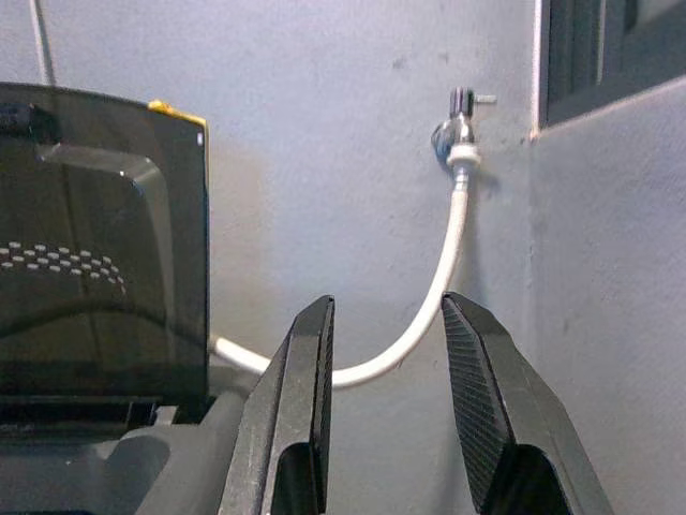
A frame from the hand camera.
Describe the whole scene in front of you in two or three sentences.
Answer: A metal tap is mounted on a grey wall near a corner, and a white hose curves down from it toward the left. On the left stands a dark, see-through raised lid, which looks like part of a washing machine, and part of a dark-framed opening shows at the upper right. My two black gripper fingers reach up from the bottom with nothing held between them.
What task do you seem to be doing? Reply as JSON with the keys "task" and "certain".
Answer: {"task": "possibly reaching toward the tap or its white hose on the wall", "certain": false}
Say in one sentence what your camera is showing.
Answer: My two dark gripper fingers are open in front of a grey wall, where a white hose runs from a metal tap to behind a dark see-through lid on the left.
The metal tap at x=460, y=122 farther than the point at x=614, y=200 by (metres)? Reply in plain English.
Answer: Seen from the camera, the metal tap at x=460, y=122 lies further off than the point at x=614, y=200 by about 0.097 m.
